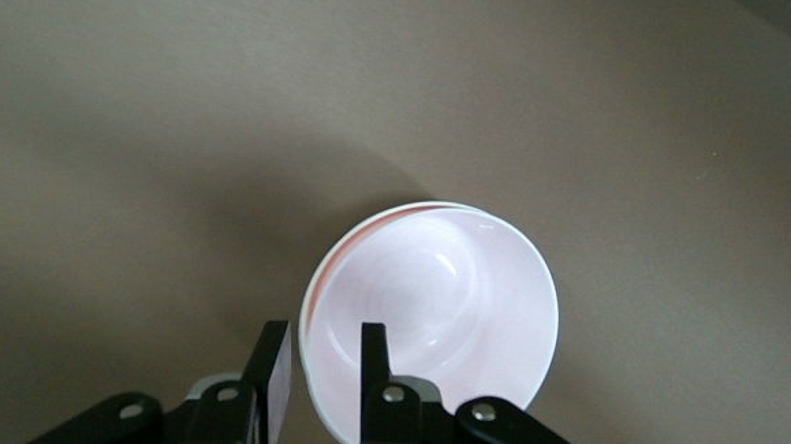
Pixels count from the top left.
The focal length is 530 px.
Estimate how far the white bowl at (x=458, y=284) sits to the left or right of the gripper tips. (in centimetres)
right 5.9

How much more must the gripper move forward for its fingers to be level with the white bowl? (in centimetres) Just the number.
9.2

